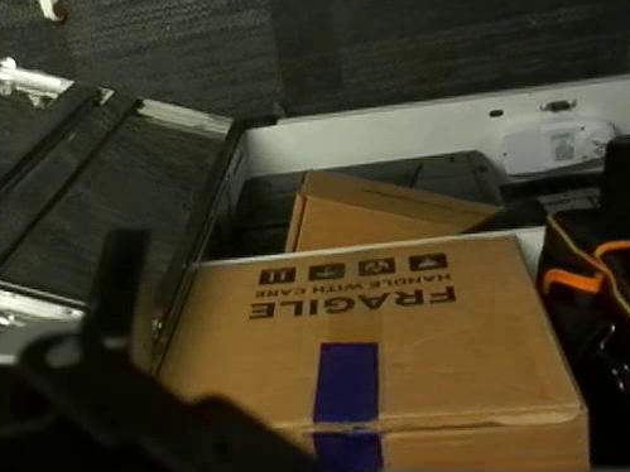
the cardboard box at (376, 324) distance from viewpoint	87.4 centimetres.
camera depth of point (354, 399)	76.6 centimetres.
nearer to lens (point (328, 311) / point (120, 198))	Point (328, 311).
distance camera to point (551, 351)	79.9 centimetres.
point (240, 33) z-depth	167.7 centimetres.
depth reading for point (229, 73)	170.8 centimetres.
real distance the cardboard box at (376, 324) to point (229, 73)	94.3 centimetres.
